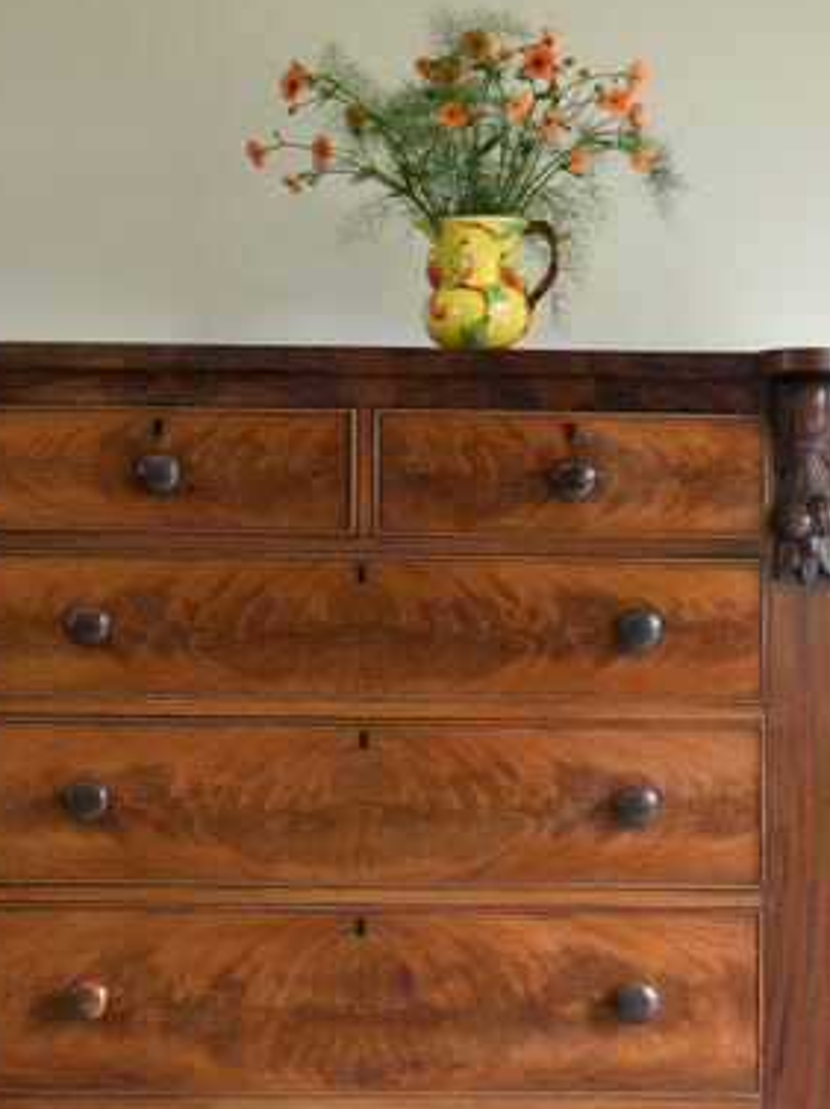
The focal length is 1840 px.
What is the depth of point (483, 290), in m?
2.584
